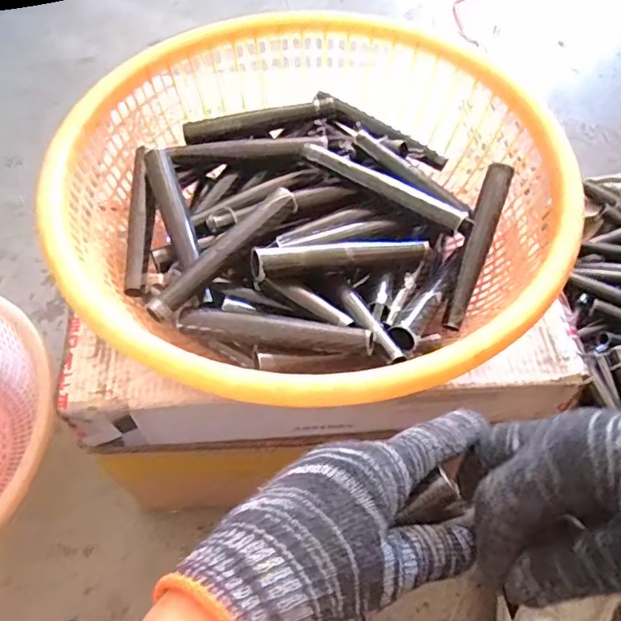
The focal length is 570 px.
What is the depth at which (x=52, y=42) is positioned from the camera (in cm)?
125.6

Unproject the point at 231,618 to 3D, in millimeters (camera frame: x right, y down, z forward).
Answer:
(-26, 102, 188)

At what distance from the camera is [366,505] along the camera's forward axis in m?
0.23

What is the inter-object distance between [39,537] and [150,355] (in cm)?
48.0

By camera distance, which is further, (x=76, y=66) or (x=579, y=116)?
(x=76, y=66)

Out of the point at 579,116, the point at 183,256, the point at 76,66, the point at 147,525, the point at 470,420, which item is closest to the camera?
the point at 470,420

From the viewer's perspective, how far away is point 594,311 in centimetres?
81.9

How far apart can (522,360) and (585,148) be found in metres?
0.74

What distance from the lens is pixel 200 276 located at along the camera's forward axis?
441 millimetres

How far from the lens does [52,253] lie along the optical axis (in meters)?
0.39

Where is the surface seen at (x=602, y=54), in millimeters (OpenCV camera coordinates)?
(609, -533, 1210)

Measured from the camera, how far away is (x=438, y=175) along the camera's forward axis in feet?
1.91

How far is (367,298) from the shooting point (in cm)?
45.4

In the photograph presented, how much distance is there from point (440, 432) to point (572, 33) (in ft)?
4.21

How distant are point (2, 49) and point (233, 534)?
53.67 inches

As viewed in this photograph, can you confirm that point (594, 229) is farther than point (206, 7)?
No

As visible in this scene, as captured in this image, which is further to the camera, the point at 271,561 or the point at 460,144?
the point at 460,144

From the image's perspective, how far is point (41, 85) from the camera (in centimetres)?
121.1

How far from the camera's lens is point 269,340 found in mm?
423

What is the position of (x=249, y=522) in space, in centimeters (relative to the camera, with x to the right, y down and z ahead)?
(-2.4, 8.3, 22.2)

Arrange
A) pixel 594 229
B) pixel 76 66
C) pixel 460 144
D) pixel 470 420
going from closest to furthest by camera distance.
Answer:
1. pixel 470 420
2. pixel 460 144
3. pixel 594 229
4. pixel 76 66

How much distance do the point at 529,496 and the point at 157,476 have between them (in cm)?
45.8

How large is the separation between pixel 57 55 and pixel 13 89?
0.12 m
